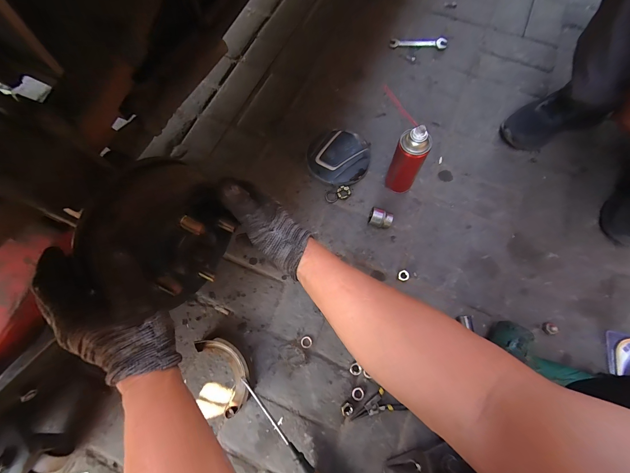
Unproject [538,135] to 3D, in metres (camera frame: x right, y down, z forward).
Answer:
(0.518, -0.234, 0.646)

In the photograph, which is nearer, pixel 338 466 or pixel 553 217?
pixel 338 466

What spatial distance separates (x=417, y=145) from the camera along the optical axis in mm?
498

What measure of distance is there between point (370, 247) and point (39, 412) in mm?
651

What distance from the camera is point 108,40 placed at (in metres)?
0.302

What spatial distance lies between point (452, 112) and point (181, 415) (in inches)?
31.54

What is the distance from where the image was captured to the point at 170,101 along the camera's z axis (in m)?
0.395

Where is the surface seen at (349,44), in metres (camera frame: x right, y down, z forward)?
(0.096, -0.528, 0.768)

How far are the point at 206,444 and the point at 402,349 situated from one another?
7.25 inches

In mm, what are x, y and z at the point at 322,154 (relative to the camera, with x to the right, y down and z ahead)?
(18, -186, 633)

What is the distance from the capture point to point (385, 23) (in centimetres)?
79.9

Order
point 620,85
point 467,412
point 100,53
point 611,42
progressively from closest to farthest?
point 467,412 → point 100,53 → point 611,42 → point 620,85

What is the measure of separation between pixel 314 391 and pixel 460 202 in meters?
0.503

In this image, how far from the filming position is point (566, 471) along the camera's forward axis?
0.166 m

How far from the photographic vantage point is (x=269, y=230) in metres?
0.294

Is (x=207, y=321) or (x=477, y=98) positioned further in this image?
(x=477, y=98)

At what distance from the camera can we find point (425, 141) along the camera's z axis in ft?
1.628

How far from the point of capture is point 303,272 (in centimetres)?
31.0

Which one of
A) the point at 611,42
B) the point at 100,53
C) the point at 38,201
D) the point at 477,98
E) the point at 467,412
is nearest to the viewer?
the point at 467,412

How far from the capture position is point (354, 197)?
0.636 meters

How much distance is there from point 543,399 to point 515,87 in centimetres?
81.9

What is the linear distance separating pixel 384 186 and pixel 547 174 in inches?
15.09
